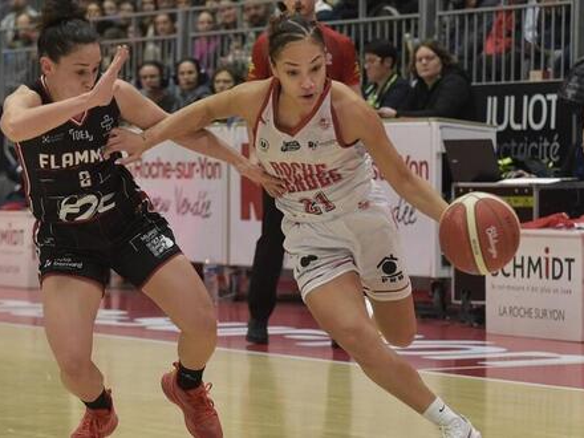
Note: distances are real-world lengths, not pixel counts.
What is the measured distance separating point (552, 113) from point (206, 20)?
4.54 m

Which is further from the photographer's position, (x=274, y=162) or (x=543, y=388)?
(x=543, y=388)

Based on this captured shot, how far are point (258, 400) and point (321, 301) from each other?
5.35ft

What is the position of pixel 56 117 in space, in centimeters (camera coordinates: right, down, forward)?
(-84, -36, 531)

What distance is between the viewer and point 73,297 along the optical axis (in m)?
5.53

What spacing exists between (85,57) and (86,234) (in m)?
0.66

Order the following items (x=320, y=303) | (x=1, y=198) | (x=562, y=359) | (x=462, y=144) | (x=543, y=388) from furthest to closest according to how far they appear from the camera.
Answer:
(x=1, y=198)
(x=462, y=144)
(x=562, y=359)
(x=543, y=388)
(x=320, y=303)

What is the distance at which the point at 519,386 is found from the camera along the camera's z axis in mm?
7619

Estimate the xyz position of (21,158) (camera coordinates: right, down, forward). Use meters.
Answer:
(-1.04, -0.23, 5.71)

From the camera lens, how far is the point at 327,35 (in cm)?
881

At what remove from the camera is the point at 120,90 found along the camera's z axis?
574 cm

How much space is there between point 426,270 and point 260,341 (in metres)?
1.91

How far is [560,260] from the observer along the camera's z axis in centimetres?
1003

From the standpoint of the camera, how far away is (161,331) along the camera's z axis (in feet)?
34.9

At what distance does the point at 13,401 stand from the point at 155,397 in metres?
0.69

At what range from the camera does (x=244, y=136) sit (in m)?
12.2

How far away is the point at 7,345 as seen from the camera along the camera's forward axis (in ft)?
31.5

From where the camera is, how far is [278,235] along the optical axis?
910cm

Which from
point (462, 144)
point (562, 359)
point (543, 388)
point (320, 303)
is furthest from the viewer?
point (462, 144)

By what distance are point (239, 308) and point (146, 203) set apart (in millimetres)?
6791

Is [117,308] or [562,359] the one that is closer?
[562,359]

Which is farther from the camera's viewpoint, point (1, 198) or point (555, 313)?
point (1, 198)

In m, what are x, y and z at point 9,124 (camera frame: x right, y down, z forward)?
(-1.04, -0.35, 5.46)
